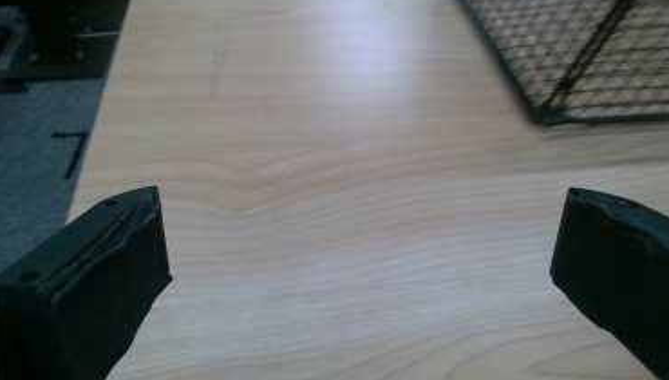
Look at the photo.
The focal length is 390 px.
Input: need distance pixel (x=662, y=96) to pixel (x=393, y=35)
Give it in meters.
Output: 0.188 m
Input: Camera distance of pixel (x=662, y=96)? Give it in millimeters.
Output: 274 mm
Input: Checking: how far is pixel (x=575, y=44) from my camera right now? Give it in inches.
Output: 11.9 in
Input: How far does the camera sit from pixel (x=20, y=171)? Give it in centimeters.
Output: 101.9 cm
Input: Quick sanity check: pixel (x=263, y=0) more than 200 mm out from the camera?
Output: yep
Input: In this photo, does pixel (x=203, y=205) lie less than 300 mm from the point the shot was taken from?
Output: yep
